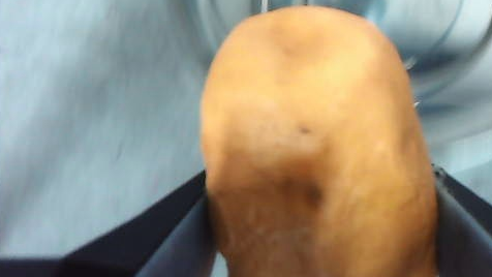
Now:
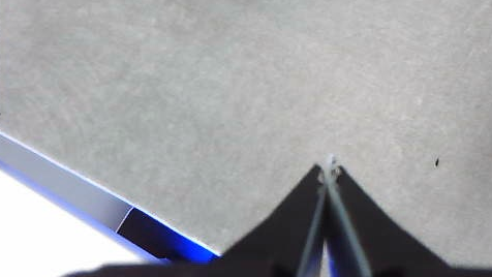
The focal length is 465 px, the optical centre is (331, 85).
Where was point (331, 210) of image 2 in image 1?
on the gripper
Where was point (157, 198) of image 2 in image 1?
out of view
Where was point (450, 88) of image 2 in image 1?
out of view
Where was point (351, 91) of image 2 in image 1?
out of view
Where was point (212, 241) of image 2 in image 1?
out of view
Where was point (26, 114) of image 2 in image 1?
out of view
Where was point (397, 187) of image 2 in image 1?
out of view
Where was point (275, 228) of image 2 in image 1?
on the gripper
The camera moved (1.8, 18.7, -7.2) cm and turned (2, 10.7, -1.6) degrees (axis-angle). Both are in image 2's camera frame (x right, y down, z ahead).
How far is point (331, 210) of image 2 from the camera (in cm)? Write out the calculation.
Same point in image 1: it moves with the camera, so can't triangulate
Depth: about 10.9 cm
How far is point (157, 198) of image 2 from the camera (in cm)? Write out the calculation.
Same point in image 1: out of view, so can't triangulate
Depth: about 35.1 cm
